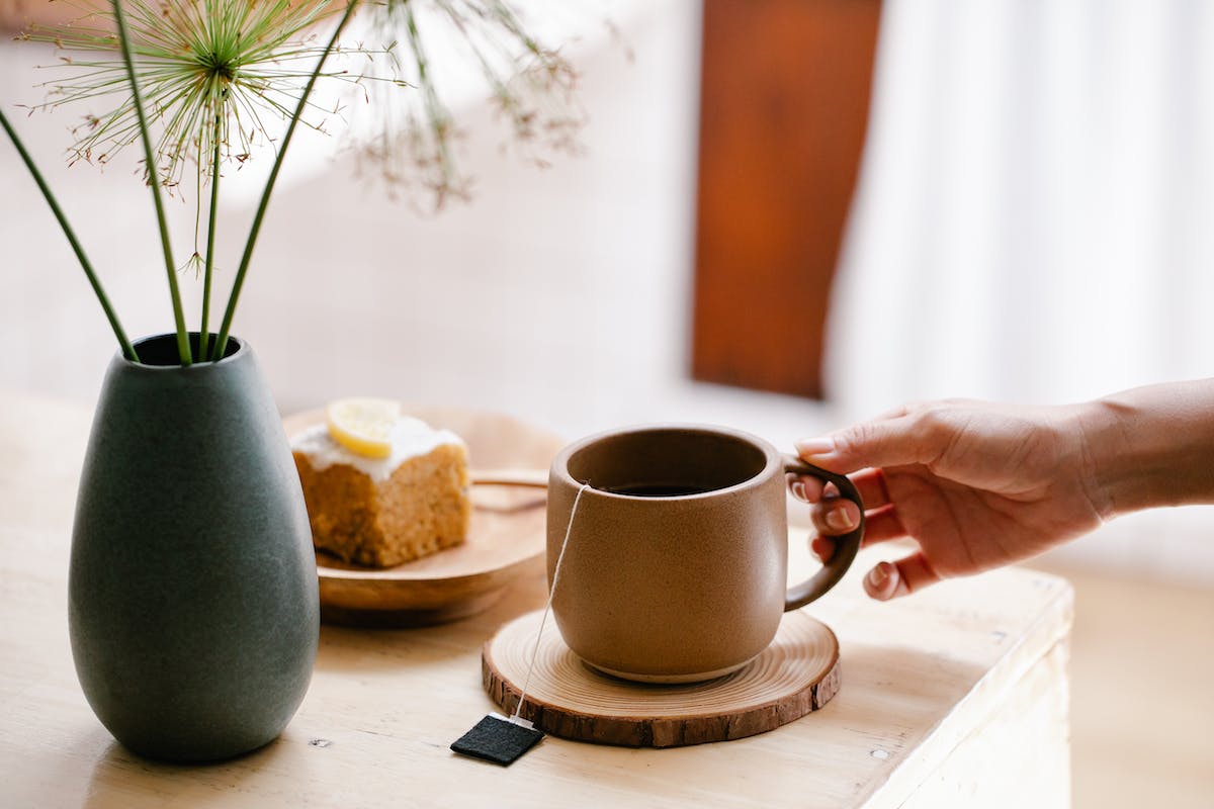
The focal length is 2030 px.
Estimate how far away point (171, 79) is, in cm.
70.9
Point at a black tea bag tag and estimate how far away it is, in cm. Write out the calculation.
Position in the image: (498, 739)
Edge pixels: (451, 745), (542, 734)
Size in pixels = √((542 − 451)² + (745 − 734)²) = 92 px
Physical size ≈ 3.4 cm
Distance from the camera = focal length × physical size / size in pixels = 2030 × 3.4 / 92 = 75.0 cm
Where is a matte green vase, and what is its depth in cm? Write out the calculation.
Position in the image: (192, 560)
Edge pixels: (170, 335), (199, 760)
Size in pixels = √((199 − 170)² + (760 − 335)²) = 426 px
Physical size ≈ 14.7 cm
Distance from the camera = focal length × physical size / size in pixels = 2030 × 14.7 / 426 = 70.0 cm
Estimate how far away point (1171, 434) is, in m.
0.833
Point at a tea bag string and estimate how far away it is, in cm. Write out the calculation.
Position in the image: (548, 602)
Edge pixels: (512, 721), (583, 482)
Size in pixels = √((583 − 512)² + (721 − 482)²) = 249 px
Physical size ≈ 9.3 cm
Distance from the camera = focal length × physical size / size in pixels = 2030 × 9.3 / 249 = 75.8 cm
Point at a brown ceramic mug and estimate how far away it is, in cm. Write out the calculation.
Position in the image: (676, 548)
Edge pixels: (547, 572), (863, 512)
Size in pixels = √((863 − 547)² + (572 − 512)²) = 322 px
Physical size ≈ 11.8 cm
Distance from the camera = focal length × physical size / size in pixels = 2030 × 11.8 / 322 = 74.4 cm
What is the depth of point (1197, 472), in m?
0.836
